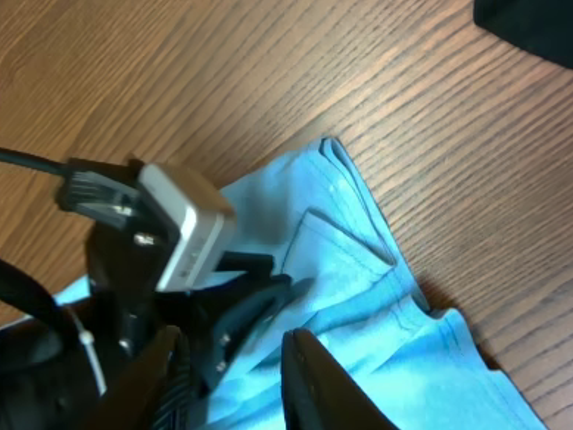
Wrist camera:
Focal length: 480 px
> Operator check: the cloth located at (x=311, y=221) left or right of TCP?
The answer is right.
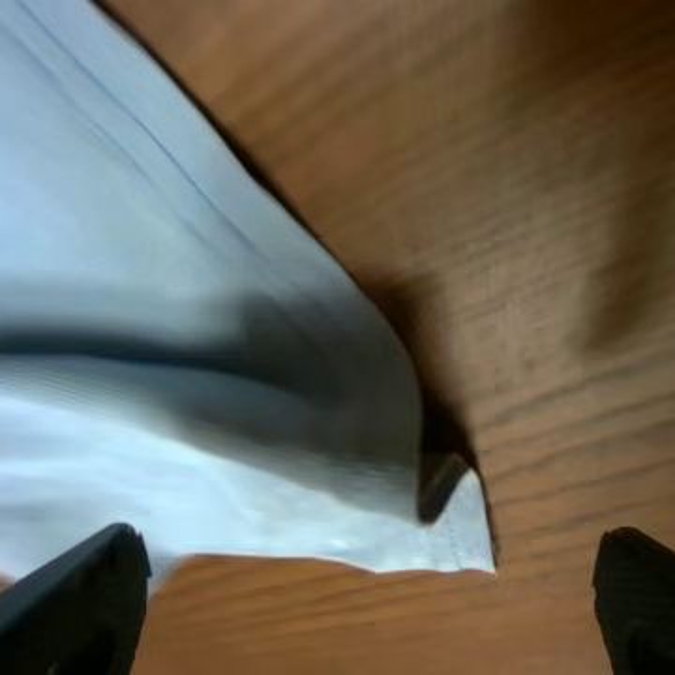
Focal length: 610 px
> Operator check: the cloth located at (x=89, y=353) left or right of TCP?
The answer is left.
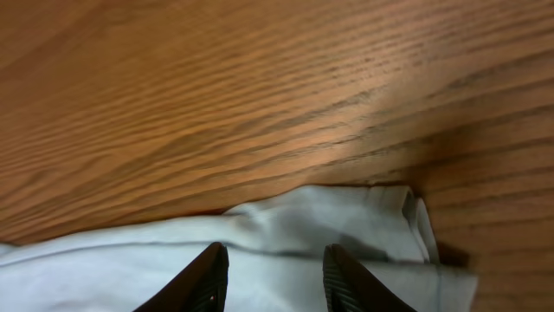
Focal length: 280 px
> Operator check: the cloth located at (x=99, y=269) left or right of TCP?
The answer is left.
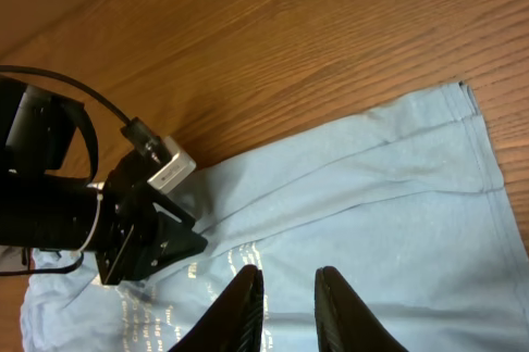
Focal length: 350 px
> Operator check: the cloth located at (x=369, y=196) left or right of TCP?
The answer is right.
